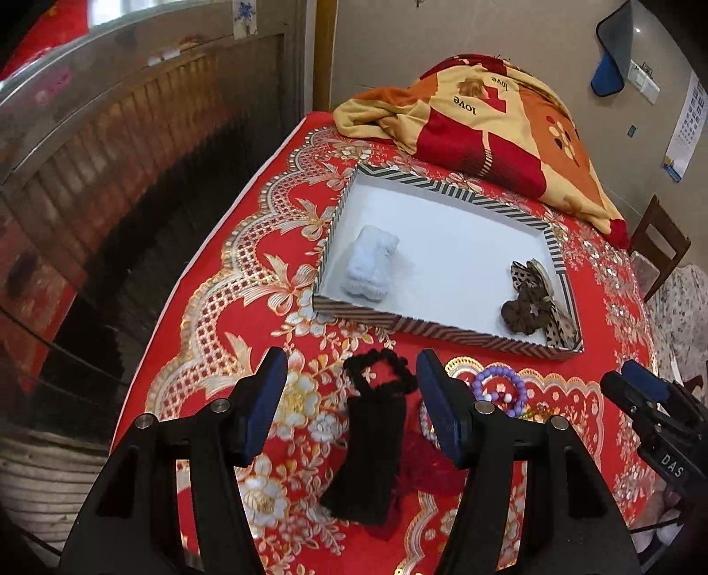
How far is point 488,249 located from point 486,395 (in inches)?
8.08

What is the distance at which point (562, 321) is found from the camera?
0.260 meters

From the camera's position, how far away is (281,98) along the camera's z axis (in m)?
0.549

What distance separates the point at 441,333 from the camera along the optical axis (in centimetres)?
24.9

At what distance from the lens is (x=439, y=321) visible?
279mm

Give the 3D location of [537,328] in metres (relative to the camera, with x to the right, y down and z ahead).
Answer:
(0.226, 0.047, 0.271)

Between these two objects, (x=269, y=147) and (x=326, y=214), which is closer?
(x=326, y=214)

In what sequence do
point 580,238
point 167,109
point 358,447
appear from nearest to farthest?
point 358,447
point 167,109
point 580,238

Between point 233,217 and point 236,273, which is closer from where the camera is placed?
point 236,273

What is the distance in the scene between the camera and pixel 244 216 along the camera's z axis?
332mm

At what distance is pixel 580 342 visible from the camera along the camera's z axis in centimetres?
24.3

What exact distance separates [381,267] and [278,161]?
0.279 metres

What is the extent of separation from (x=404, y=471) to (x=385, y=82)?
2.977ft

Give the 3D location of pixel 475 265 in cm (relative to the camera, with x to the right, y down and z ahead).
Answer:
(16.2, -3.1, 32.5)

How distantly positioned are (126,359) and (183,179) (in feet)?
0.961

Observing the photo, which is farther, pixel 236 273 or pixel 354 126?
pixel 354 126

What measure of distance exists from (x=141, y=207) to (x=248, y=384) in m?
0.344

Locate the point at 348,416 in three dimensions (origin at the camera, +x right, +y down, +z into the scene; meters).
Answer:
(-0.001, 0.101, 0.201)

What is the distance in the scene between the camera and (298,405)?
8.79 inches

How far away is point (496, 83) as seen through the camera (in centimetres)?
48.8

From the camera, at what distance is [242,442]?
2.57 inches

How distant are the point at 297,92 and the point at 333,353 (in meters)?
0.719

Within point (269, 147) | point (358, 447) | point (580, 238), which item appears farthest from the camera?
point (269, 147)
